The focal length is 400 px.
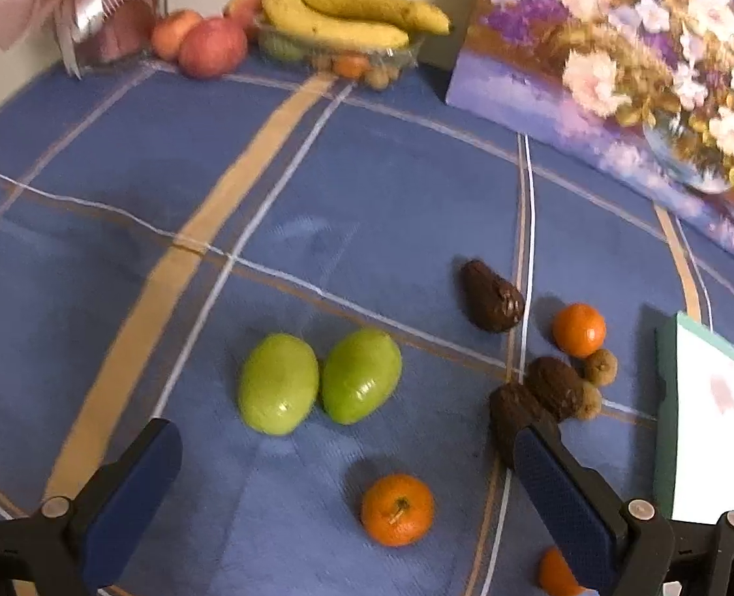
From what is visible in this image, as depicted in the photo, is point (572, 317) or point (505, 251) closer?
point (572, 317)

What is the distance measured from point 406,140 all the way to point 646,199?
319mm

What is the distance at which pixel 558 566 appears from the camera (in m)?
0.164

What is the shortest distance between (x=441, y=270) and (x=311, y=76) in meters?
0.278

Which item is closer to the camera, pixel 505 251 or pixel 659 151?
pixel 505 251

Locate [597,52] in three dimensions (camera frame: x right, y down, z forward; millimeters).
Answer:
(251, -262, 318)

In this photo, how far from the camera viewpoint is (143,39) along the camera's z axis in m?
0.361

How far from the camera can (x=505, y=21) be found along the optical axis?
32.7cm

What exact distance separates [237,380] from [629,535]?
0.197 meters

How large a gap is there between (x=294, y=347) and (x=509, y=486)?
0.480 feet

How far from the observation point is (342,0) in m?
0.354

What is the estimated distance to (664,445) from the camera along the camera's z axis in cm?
21.9

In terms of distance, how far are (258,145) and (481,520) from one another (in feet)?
1.050

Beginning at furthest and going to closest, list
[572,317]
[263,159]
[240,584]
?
[263,159]
[572,317]
[240,584]

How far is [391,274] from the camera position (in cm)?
26.6

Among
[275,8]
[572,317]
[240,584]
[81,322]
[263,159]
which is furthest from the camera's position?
[275,8]

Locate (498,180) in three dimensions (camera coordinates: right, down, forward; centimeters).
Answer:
(12.2, -10.8, 34.4)

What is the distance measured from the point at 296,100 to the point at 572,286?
30.7cm

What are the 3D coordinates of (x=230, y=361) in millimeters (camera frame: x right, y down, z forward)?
(-76, 36, 214)

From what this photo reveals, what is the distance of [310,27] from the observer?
34.8 cm

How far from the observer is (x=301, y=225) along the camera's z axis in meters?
0.274

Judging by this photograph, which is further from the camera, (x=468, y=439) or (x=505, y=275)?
(x=505, y=275)

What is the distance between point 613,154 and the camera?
388 millimetres
